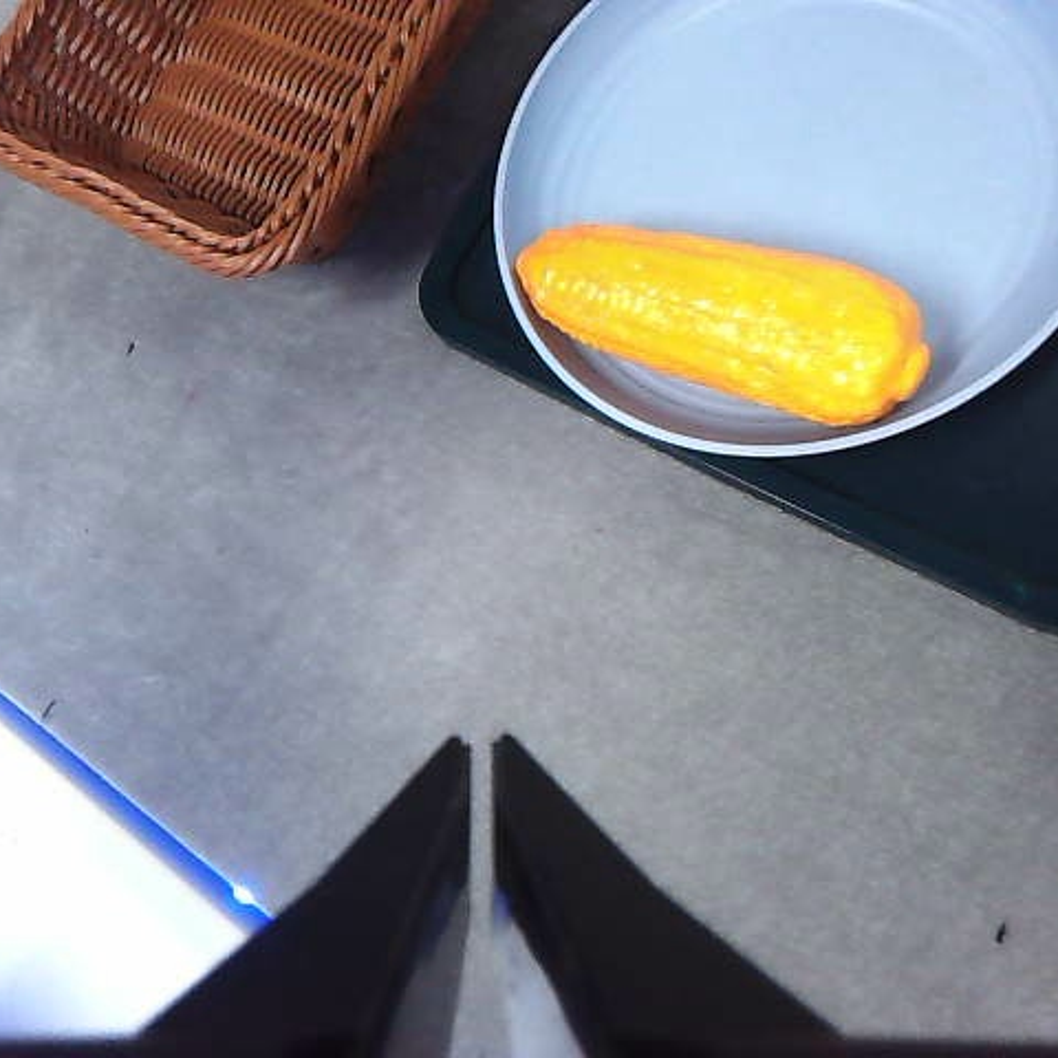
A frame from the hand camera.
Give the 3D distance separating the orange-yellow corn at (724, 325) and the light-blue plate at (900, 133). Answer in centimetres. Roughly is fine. The direct distance between the orange-yellow corn at (724, 325) and the light-blue plate at (900, 133) works out to 11cm.
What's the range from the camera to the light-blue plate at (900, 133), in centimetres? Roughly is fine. From the lens, the light-blue plate at (900, 133) is about 34cm away.
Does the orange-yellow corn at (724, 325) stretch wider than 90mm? no
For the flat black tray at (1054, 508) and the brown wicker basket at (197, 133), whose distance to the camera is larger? In this photo, of the flat black tray at (1054, 508) and the brown wicker basket at (197, 133), the more distant one is the brown wicker basket.
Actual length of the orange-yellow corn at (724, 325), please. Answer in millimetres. Judging from the image, the orange-yellow corn at (724, 325) is about 133mm long.
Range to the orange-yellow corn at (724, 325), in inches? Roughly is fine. Seen from the camera, the orange-yellow corn at (724, 325) lies at a depth of 12in.
